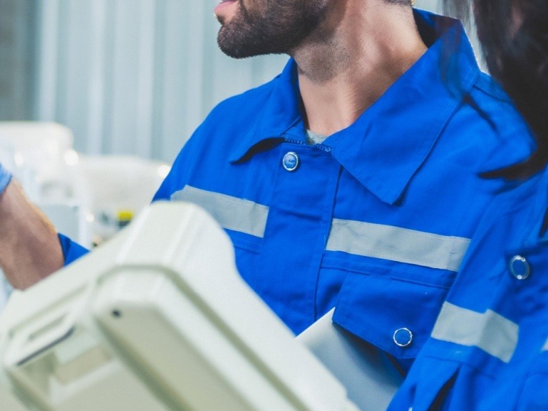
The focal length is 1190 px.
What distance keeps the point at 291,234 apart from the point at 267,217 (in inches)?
1.9

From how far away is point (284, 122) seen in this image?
1709 mm

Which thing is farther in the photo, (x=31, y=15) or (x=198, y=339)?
(x=31, y=15)

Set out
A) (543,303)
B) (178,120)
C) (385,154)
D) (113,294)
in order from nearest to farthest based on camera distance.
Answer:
(113,294), (543,303), (385,154), (178,120)

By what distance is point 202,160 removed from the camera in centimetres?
177

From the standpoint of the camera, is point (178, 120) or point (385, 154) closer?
point (385, 154)

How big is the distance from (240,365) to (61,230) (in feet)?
5.19

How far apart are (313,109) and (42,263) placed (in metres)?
0.46

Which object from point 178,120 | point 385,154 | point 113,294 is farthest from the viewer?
point 178,120

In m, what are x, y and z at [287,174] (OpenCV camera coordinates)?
(0.02, -0.04, 1.65)

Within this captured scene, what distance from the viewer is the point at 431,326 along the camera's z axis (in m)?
1.50

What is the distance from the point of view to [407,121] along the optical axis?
1620 millimetres

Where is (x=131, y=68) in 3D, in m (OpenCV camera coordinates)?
(-0.81, -0.78, 6.75)

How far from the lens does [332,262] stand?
5.16 ft

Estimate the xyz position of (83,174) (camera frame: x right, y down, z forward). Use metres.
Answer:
(-0.73, -0.12, 4.51)

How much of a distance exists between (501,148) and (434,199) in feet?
0.37

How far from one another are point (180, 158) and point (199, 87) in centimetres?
494

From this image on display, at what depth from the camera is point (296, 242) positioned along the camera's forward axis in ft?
5.27

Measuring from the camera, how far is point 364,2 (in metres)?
1.75

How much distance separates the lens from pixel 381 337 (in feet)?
4.85

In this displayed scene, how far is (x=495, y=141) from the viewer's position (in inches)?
63.3

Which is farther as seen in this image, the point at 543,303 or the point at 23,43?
the point at 23,43

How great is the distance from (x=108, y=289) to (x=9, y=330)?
112 millimetres
